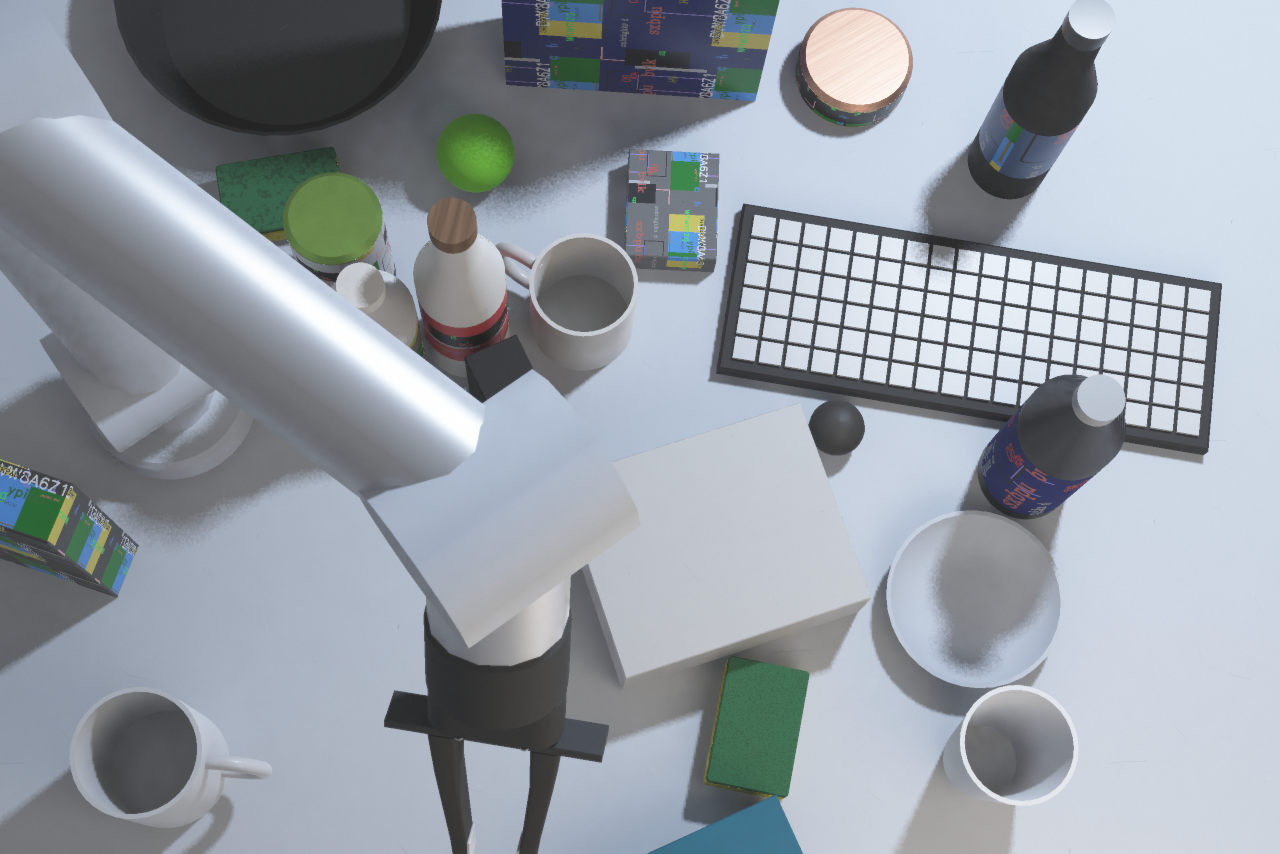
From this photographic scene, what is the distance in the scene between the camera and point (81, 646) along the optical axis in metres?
1.286

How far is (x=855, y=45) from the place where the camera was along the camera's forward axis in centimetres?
139.3

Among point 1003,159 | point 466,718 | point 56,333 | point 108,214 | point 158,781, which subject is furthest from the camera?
point 1003,159

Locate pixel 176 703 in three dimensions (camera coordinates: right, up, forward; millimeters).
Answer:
(-291, -173, 1175)

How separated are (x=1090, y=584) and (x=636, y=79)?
1.620 feet

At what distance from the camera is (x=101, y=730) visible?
121.4 centimetres

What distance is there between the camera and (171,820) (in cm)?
121.1

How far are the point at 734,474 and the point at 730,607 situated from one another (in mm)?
92

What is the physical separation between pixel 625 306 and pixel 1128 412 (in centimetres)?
37.0

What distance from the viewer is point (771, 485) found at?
1.276 meters

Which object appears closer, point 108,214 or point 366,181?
point 108,214

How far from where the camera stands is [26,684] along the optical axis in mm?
1278

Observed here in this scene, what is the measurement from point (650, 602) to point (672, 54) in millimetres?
397

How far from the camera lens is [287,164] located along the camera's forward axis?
1.359 metres

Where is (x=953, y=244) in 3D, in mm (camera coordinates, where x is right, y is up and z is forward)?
(230, 134, 1377)

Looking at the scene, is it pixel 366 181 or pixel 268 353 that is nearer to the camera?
pixel 268 353

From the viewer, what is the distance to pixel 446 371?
1.347m
